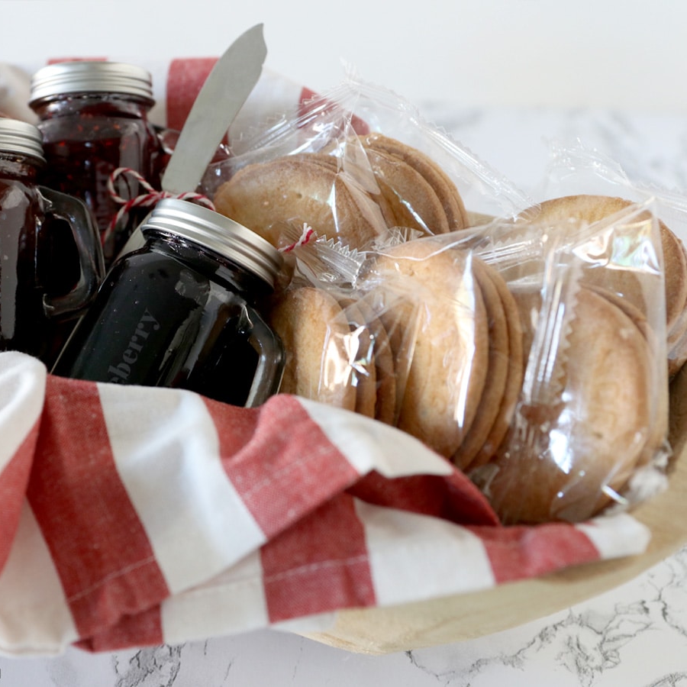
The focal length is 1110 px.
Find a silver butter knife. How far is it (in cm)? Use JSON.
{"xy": [211, 115], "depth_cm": 49.5}
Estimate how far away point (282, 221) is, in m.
0.459
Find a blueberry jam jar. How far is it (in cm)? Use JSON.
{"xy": [183, 311], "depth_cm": 39.8}
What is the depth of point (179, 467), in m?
0.344
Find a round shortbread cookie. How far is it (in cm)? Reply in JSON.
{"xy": [580, 422], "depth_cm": 35.8}
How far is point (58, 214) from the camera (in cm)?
43.4
